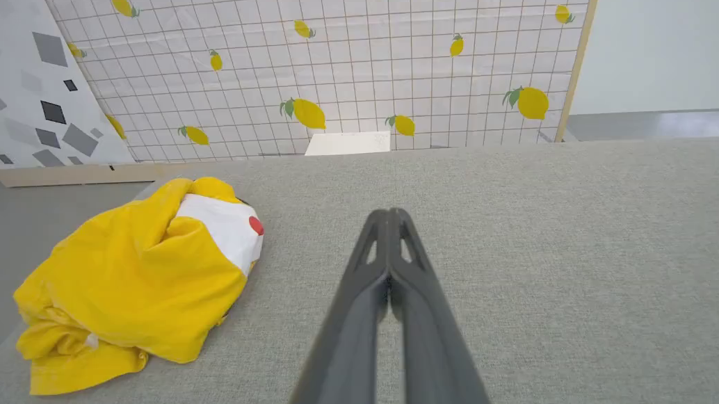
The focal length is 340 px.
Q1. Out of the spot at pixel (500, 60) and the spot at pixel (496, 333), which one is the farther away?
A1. the spot at pixel (500, 60)

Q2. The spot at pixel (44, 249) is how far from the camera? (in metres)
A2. 0.923 m

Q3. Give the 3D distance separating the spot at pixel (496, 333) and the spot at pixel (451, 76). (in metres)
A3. 0.736 m

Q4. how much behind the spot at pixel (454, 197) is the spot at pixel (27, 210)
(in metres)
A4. 0.747 m

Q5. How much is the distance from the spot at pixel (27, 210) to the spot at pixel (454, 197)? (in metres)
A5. 1.366 m

